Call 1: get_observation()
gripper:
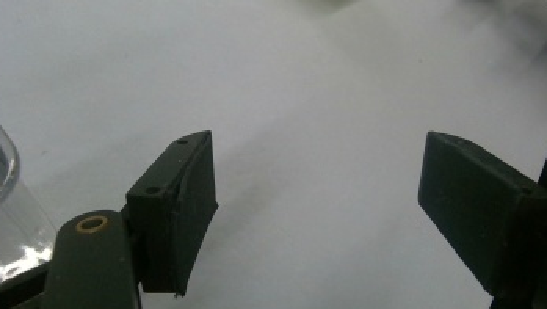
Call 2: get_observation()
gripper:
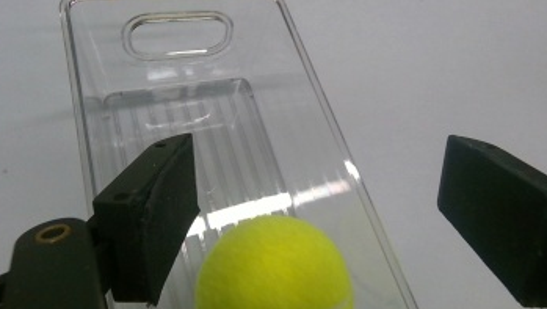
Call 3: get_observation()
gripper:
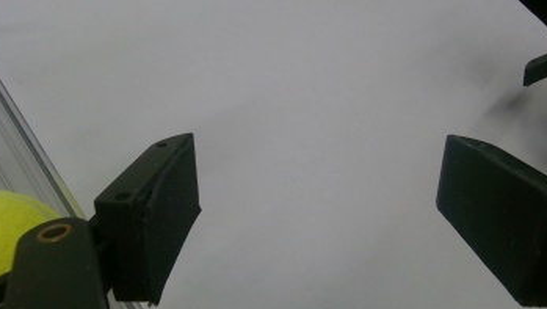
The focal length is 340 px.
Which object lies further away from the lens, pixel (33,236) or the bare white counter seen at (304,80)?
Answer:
the bare white counter seen at (304,80)
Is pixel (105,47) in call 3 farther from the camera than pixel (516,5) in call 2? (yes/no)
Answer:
no
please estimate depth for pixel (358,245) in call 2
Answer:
about 21.1 cm
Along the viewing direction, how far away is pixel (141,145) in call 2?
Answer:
about 20.5 cm
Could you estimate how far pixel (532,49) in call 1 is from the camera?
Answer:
about 30.6 cm
